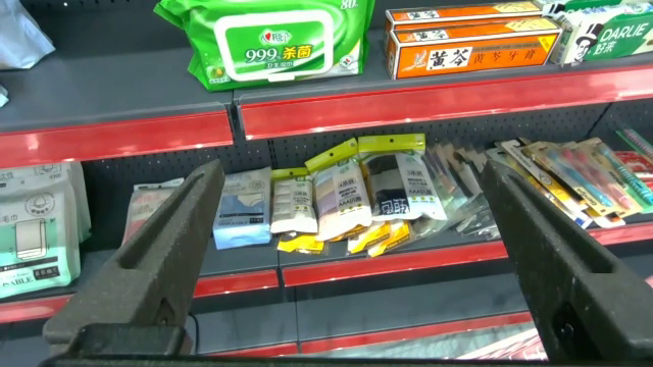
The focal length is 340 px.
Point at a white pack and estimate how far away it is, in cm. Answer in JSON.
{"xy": [293, 213], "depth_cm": 70.8}
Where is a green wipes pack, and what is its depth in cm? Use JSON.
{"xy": [263, 41], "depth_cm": 33.2}
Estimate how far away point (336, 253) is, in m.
0.690
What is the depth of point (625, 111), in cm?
88.6
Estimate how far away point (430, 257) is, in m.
0.684
